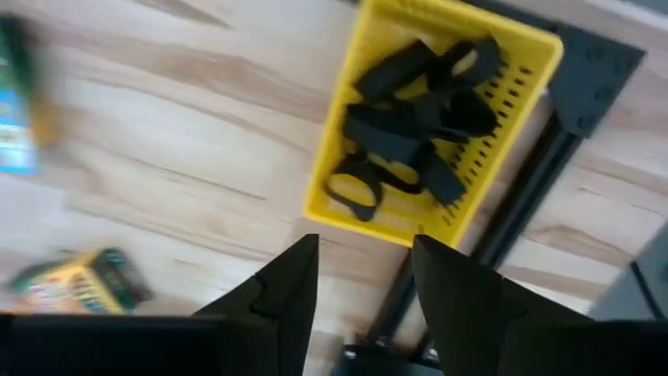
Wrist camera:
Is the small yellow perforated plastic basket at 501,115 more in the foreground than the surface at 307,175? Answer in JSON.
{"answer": true}

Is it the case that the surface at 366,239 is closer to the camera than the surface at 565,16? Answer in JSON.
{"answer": false}

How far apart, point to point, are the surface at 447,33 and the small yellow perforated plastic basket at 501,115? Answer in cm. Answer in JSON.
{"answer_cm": 6.5}

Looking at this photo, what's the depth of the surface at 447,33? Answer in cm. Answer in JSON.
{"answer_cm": 22.6}

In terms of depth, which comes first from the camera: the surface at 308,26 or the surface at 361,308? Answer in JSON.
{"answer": "surface at 308,26"}

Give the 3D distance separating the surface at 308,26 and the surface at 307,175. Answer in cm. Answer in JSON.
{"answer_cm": 11.5}

